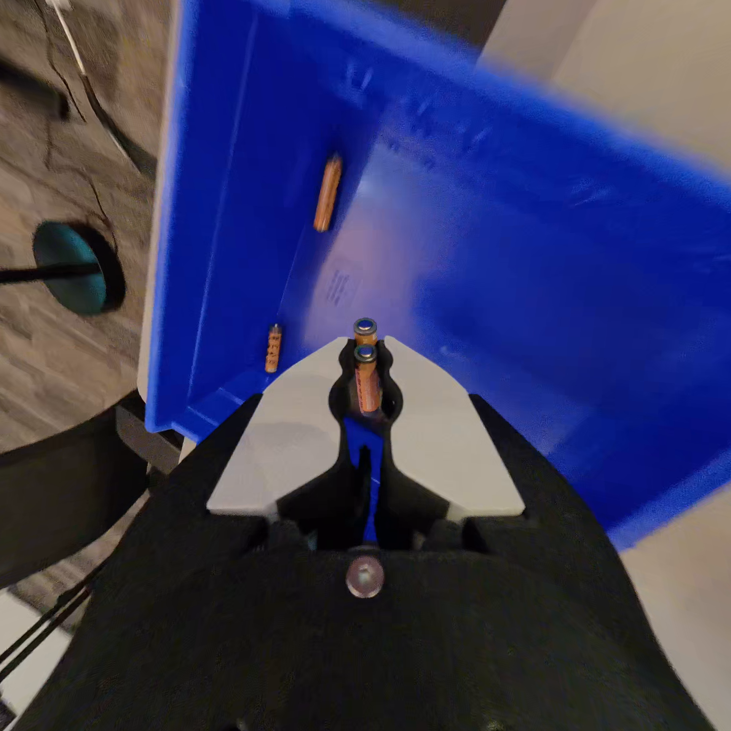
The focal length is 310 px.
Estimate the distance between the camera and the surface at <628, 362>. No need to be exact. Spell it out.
nineteen centimetres
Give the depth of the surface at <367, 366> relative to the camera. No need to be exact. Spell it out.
thirteen centimetres
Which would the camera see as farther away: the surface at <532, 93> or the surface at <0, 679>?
the surface at <0, 679>
